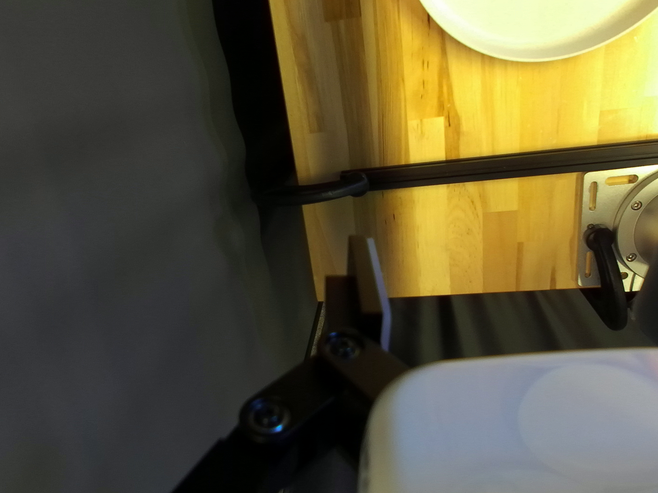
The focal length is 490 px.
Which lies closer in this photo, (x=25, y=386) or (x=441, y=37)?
(x=25, y=386)

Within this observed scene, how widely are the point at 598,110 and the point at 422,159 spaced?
163 mm

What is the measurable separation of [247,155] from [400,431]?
1.904 feet

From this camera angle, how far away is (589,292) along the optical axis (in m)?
0.548

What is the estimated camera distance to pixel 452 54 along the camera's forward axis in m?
0.457

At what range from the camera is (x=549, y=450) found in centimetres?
6.4

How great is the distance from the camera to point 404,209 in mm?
526

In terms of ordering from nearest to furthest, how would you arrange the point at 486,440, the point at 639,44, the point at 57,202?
the point at 486,440 → the point at 57,202 → the point at 639,44

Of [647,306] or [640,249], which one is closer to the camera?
[647,306]

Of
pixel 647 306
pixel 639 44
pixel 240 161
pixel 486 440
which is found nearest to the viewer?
pixel 486 440

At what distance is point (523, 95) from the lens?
0.464 m

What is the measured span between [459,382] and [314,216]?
475mm

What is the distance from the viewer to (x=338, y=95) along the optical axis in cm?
48.3

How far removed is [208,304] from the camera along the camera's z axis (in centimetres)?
50.1

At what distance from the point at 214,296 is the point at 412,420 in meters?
0.468

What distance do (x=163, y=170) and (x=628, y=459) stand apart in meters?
0.431

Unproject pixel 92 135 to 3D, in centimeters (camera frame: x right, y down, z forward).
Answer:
(-17.5, -8.2, 35.2)

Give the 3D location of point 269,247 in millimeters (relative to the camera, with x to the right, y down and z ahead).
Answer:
(-82, 1, 667)

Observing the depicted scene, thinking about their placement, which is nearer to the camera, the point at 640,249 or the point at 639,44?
the point at 639,44

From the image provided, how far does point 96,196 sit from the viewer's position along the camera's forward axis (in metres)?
0.349

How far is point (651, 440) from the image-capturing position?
0.065 metres

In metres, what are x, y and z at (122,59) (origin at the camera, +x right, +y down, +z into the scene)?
(-0.170, -0.154, 0.394)

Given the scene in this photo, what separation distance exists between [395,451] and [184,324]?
415 mm
